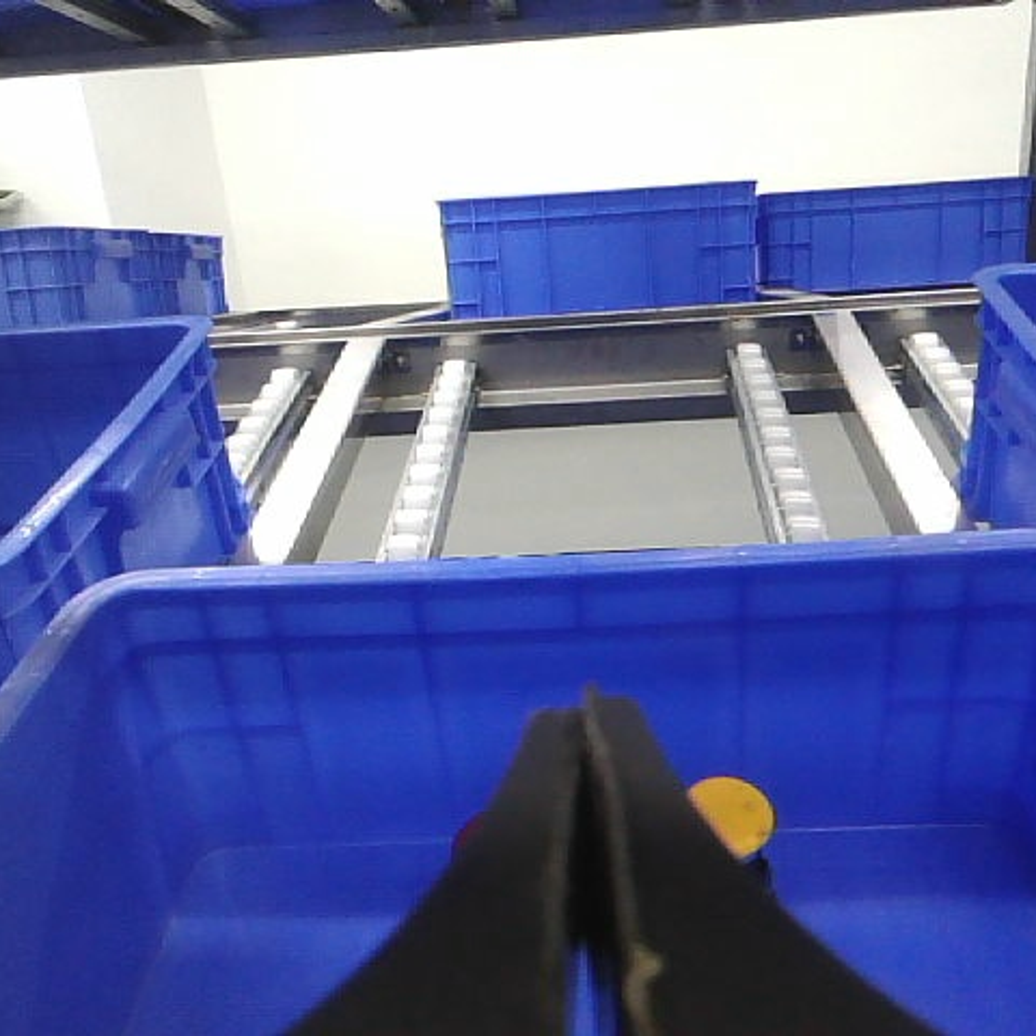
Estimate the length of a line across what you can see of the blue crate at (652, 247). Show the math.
Real span ≈ 42.3 cm
Edge pixels: (448, 261), (754, 240)
Span in the image = sqrt((754 - 448)^2 + (261 - 240)^2) = 307 px
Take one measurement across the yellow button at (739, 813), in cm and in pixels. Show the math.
Real span ≈ 3.6 cm
Edge pixels: (711, 777), (764, 845)
Span in the image = sqrt((764 - 711)^2 + (845 - 777)^2) = 86 px
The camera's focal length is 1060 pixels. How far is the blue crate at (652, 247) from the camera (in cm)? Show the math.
Depth = focal length * real span / span in the image = 1060 * 42.3 / 307 = 146.1 cm
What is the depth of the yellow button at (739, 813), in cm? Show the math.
Depth = focal length * real span / span in the image = 1060 * 3.6 / 86 = 44.4 cm
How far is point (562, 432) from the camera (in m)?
1.129
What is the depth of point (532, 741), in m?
0.101
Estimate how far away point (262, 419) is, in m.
0.997
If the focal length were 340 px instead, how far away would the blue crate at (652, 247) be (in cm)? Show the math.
Depth = focal length * real span / span in the image = 340 * 42.3 / 307 = 46.8 cm
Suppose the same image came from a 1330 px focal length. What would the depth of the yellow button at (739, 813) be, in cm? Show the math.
Depth = focal length * real span / span in the image = 1330 * 3.6 / 86 = 55.7 cm
